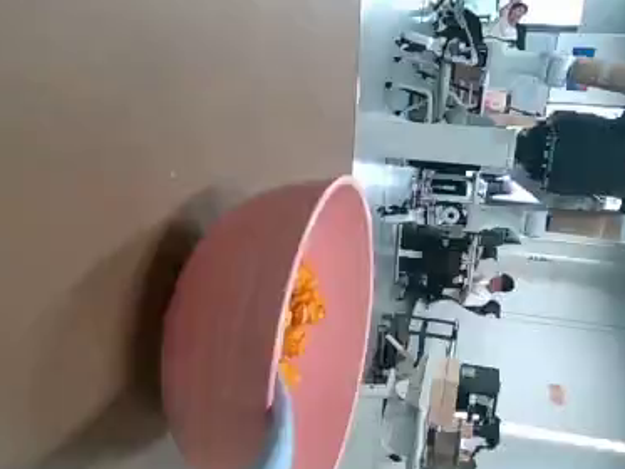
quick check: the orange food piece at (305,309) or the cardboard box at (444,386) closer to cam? The orange food piece, by the look of it.
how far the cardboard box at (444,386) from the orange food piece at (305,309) About 2.318 m apart.
